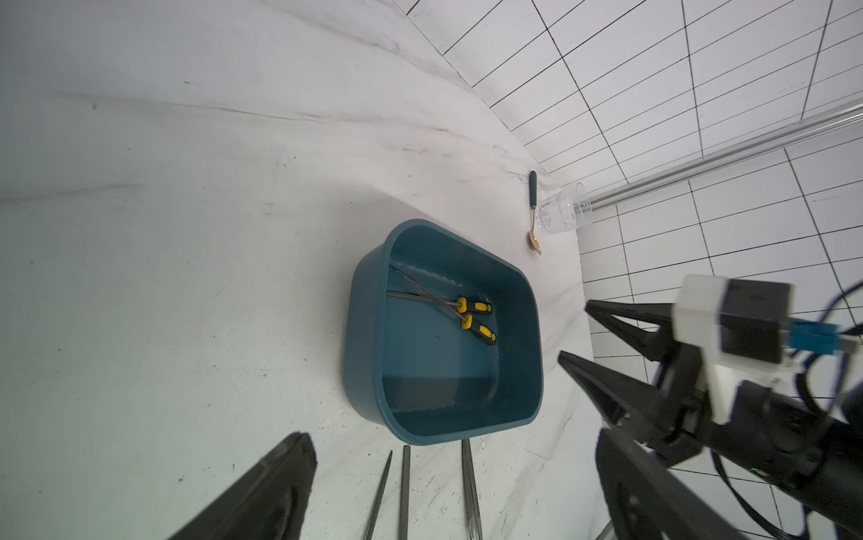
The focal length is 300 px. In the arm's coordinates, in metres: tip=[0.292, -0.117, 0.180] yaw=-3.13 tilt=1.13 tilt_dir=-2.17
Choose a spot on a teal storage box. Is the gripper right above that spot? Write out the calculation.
Teal storage box: pixel (445, 387)
Going straight down, the gripper lands at: (246, 418)
Gap right in the image ~ 0.192 m
Gap up in the image ~ 0.020 m
Image right, in the arm's axes = (cos(yaw), sin(yaw)) = (cos(-3.13), sin(-3.13)) = (-1.000, -0.012)
Image up, in the arm's axes = (-sin(yaw), cos(yaw)) = (0.012, -1.000)
Move = gap right * image right + gap up * image up = 0.192 * (-1.000, -0.012) + 0.020 * (0.012, -1.000) = (-0.192, -0.022) m
Goal = tip + move = (0.292, -0.117) + (-0.192, -0.022) = (0.100, -0.139) m
Distance to move = sqrt((-0.192)**2 + (-0.022)**2) = 0.193 m
Lined up (within 0.02 m)? 0.193 >= 0.02, so no
